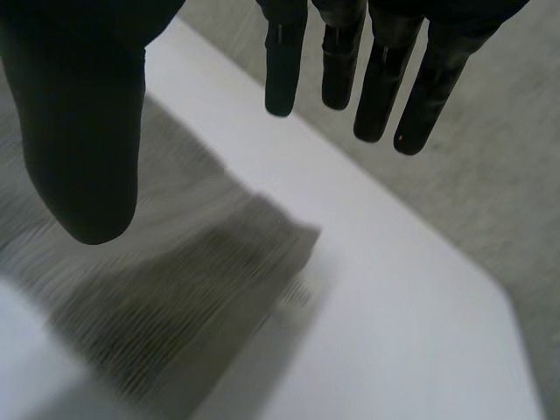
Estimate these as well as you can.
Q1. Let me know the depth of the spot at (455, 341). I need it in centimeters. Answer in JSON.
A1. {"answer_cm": 33.9}

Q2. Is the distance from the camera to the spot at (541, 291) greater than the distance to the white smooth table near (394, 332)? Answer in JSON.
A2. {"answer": true}

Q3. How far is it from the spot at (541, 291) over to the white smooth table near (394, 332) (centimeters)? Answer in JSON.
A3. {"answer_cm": 40.3}

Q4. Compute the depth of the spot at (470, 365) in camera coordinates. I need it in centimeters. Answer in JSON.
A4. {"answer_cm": 32.4}

